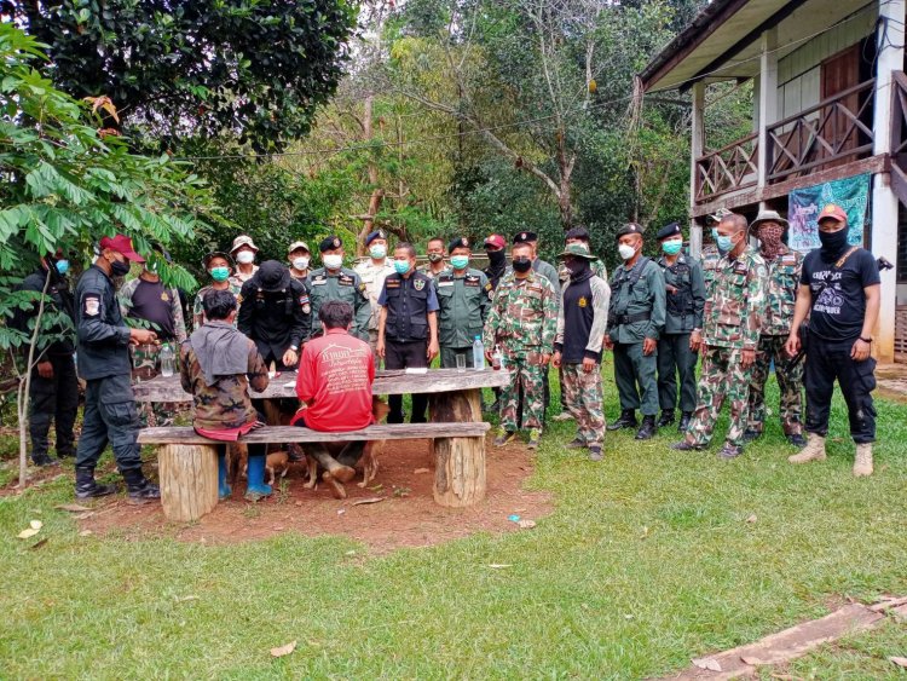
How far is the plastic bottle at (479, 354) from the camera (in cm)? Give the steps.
Edges: (477, 335), (479, 370)
True size ~ 32.4 cm
Size in pixels = sqrt((479 - 477)**2 + (370 - 335)**2) = 35 px
Focal length ~ 680 px
Depth = focal length * true size / size in pixels = 680 * 32.4 / 35 = 629.5 cm
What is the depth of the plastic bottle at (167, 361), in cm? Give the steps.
Edges: (166, 342), (168, 377)
True size ~ 31.0 cm
Size in pixels = sqrt((168 - 166)**2 + (377 - 342)**2) = 35 px
Depth = focal length * true size / size in pixels = 680 * 31.0 / 35 = 602.3 cm
